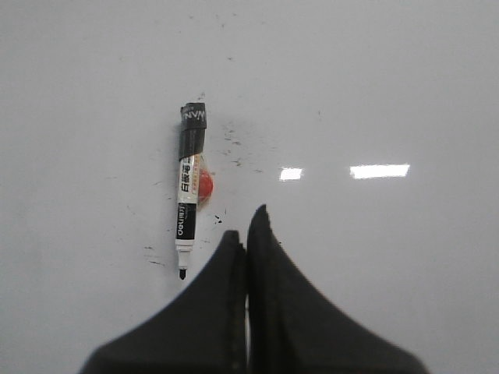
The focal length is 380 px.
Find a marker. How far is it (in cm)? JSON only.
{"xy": [192, 113], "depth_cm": 30.0}
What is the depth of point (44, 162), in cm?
32.7
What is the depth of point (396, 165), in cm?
31.9
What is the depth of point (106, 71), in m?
0.332
